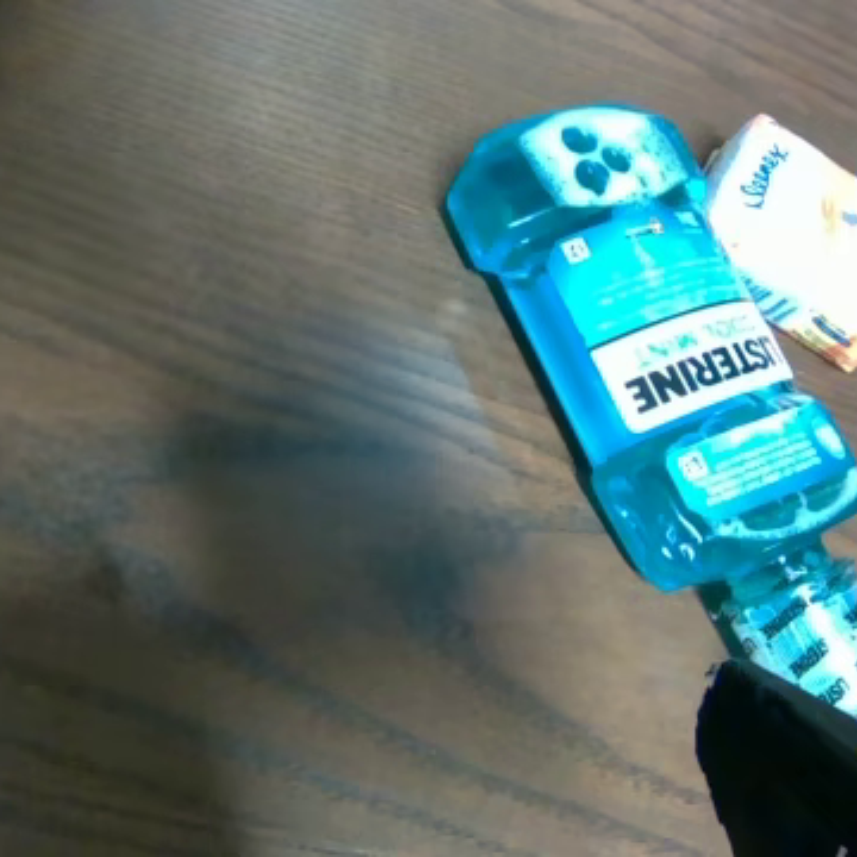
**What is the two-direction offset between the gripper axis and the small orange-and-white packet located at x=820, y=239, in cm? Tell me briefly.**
Roughly 15.4 cm to the right and 2.1 cm up.

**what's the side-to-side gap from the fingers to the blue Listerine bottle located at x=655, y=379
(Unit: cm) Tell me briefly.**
About 8.4 cm to the right, I think.

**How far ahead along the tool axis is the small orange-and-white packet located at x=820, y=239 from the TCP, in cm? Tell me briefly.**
Approximately 17.0 cm.

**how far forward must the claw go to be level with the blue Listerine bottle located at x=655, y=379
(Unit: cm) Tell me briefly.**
The blue Listerine bottle located at x=655, y=379 is 11.2 cm ahead.

